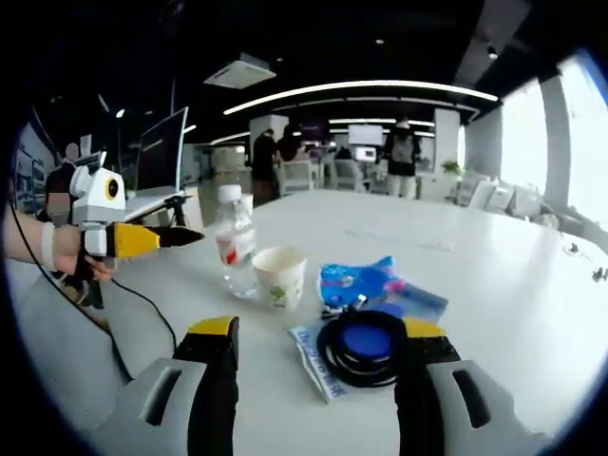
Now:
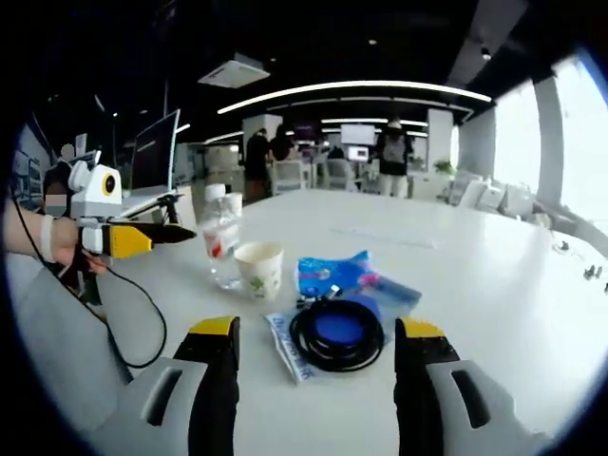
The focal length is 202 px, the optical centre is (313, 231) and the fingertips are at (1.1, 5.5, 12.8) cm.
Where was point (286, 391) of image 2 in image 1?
[315, 409]
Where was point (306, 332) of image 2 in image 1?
[333, 345]
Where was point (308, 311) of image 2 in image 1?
[335, 322]
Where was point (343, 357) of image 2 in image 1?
[373, 372]
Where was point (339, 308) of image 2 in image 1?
[366, 318]
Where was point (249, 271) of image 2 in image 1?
[269, 280]
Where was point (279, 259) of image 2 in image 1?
[302, 267]
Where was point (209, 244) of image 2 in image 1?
[223, 250]
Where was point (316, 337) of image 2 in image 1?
[344, 351]
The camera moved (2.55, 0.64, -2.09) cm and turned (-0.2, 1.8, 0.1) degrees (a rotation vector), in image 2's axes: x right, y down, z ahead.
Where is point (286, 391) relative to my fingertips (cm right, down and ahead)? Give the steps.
Same point in image 1: (315, 409)
Lens distortion: too large to triangulate
Depth by eye ≈ 15.9 cm
Right of the camera ≈ -2.8 cm
Down from the camera ≈ 16.6 cm
From the fingertips = (right, down, depth) - fingertips = (-2.8, 16.6, 15.9) - (1.1, 5.5, 12.8) = (-3.9, 11.1, 3.1) cm
Between the fingers? no
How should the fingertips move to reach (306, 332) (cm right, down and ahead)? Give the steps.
Same point in image 1: (333, 345)
Lens distortion: too large to triangulate
Depth by eye ≈ 22.3 cm
Right of the camera ≈ -0.8 cm
Down from the camera ≈ 12.1 cm
From the fingertips = (right, down, depth) - fingertips = (-0.8, 12.1, 22.3) - (1.1, 5.5, 12.8) = (-1.9, 6.6, 9.5) cm
Between the fingers? no
